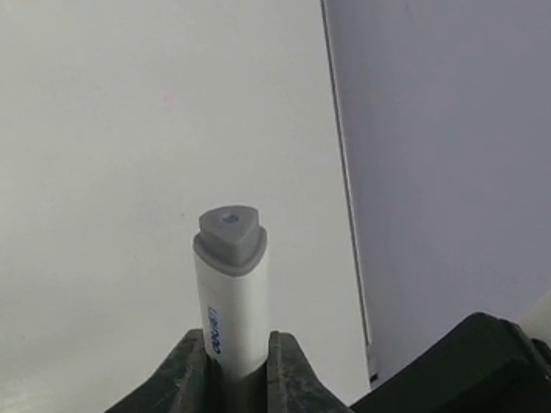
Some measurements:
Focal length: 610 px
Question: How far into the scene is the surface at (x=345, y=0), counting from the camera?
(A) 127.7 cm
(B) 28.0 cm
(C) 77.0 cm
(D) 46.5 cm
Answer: (C)

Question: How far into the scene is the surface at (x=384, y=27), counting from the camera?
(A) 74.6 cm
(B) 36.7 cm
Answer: (A)

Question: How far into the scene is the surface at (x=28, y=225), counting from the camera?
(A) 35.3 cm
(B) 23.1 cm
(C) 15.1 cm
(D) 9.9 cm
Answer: (A)

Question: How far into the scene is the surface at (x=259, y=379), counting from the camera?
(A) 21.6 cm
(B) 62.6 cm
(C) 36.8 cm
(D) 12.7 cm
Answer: (D)

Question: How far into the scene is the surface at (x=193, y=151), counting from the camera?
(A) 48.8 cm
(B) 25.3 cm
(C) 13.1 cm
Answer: (A)

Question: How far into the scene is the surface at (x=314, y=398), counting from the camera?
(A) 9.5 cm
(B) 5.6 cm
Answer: (A)

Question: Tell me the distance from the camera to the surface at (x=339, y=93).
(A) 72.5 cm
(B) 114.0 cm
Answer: (A)

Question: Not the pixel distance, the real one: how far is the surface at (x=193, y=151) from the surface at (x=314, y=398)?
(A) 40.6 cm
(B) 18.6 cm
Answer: (A)

